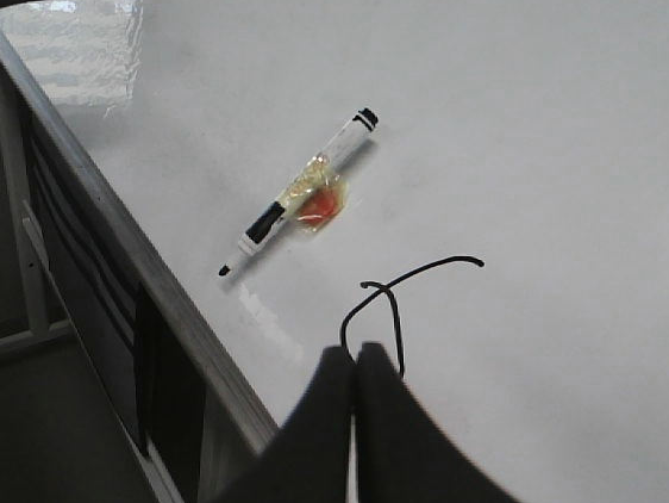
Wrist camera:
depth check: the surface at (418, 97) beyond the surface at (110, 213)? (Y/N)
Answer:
N
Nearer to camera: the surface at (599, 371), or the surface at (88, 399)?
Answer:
The surface at (599, 371)
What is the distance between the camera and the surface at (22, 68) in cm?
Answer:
60.0 cm
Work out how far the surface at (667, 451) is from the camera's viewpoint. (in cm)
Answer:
25.5 cm
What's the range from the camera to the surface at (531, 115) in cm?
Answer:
34.4 cm
